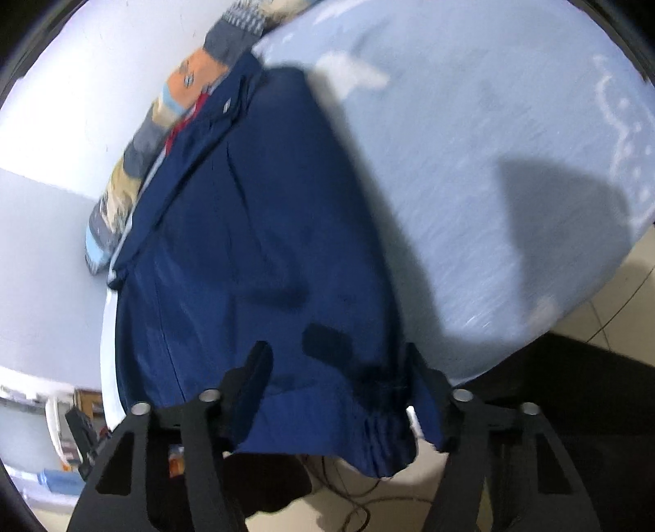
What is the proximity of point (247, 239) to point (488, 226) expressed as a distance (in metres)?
0.141

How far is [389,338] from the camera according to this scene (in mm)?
112

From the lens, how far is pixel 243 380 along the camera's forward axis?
3.25 inches

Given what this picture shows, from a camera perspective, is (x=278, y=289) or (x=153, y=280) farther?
(x=153, y=280)

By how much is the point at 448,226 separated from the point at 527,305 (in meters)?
0.054

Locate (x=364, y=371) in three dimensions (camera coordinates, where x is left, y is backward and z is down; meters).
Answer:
(-0.014, -0.113, 0.042)

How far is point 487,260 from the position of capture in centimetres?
9.9

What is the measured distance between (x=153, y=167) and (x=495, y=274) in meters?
0.884

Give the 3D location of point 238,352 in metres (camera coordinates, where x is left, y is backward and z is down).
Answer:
(0.066, -0.161, 0.048)

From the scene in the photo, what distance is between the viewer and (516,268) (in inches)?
3.67

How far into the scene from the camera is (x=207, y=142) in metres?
0.256

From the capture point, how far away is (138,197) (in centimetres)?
64.6

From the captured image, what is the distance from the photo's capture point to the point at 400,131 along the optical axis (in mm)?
121

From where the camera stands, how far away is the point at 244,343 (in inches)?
6.17

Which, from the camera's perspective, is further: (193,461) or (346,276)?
(346,276)

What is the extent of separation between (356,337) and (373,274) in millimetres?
31

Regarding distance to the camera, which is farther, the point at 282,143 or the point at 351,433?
the point at 282,143

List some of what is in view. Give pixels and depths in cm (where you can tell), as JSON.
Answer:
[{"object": "jacket", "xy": [246, 245], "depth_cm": 15.8}, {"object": "white wall", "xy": [81, 102]}]
